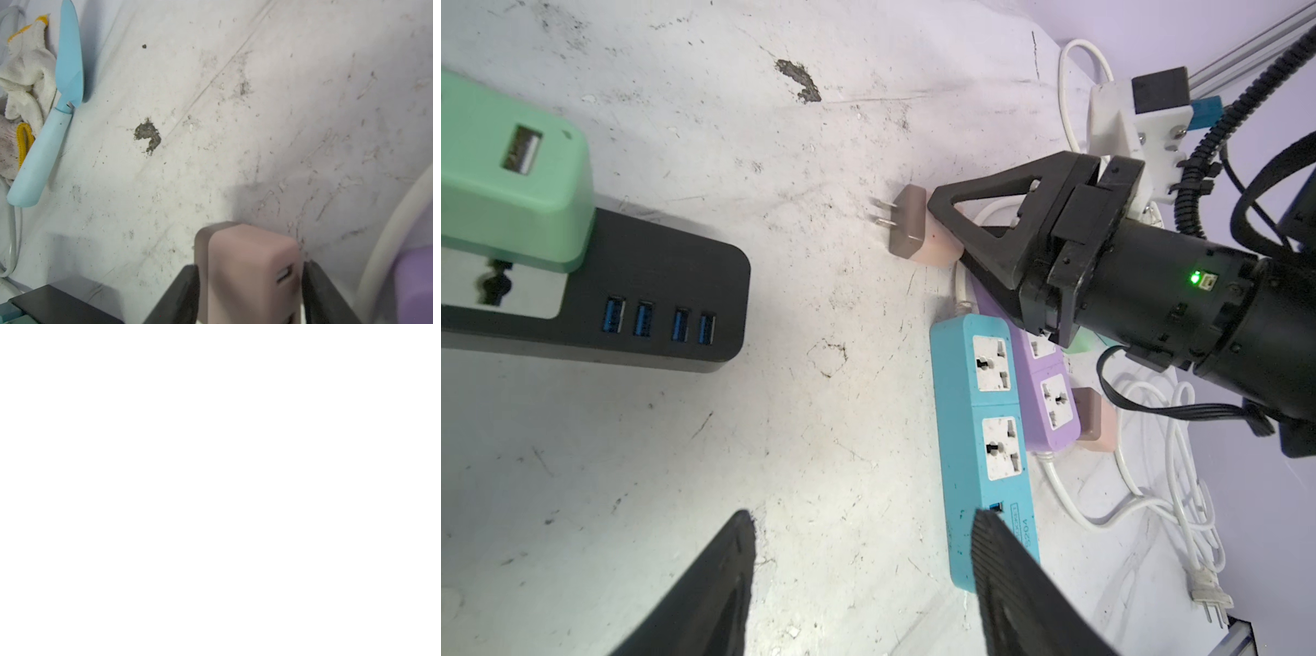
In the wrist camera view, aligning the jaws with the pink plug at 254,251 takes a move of 0.3 centimetres to the right and 1.6 centimetres up.
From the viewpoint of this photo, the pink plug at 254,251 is 8.6 centimetres away.
